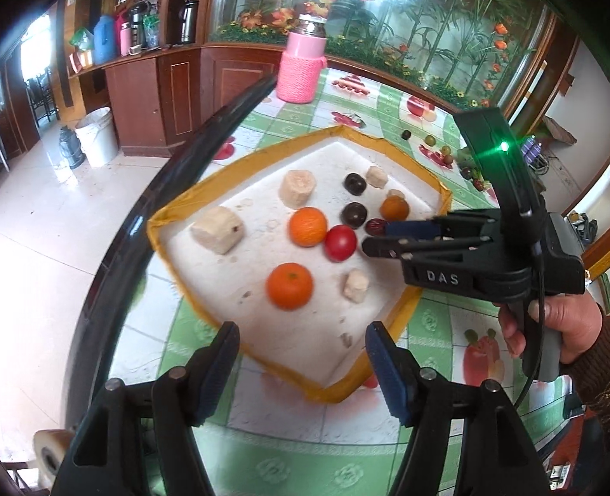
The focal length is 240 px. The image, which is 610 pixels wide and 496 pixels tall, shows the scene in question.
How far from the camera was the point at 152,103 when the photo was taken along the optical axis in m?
0.963

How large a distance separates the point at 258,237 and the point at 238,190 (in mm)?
59

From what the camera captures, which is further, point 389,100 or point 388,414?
point 389,100

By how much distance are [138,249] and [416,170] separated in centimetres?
33.4

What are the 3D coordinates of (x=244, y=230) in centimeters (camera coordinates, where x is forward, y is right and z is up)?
(21.0, -5.5, 1.6)

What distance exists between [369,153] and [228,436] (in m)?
0.353

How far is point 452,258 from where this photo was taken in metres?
0.124

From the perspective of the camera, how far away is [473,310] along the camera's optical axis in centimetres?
22.2

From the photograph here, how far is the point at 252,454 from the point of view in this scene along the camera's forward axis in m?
0.114

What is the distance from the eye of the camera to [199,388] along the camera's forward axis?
0.203ft

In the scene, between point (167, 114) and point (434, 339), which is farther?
point (167, 114)

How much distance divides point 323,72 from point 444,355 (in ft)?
2.030

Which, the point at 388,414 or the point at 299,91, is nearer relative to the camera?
the point at 388,414

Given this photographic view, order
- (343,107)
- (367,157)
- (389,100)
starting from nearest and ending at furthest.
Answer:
(367,157), (343,107), (389,100)

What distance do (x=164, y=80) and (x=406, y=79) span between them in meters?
1.291

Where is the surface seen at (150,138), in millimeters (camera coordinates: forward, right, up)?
(1165, -965, 709)

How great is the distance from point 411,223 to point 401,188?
12.5 cm

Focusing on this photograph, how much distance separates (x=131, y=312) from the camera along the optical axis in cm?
14.7

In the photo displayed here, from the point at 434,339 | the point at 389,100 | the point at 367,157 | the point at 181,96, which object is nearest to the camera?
the point at 434,339

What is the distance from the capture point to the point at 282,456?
0.385 feet

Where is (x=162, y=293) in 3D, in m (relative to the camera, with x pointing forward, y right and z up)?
(0.163, -0.114, -0.035)

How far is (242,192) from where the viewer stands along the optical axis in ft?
0.767

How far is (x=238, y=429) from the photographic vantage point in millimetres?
123
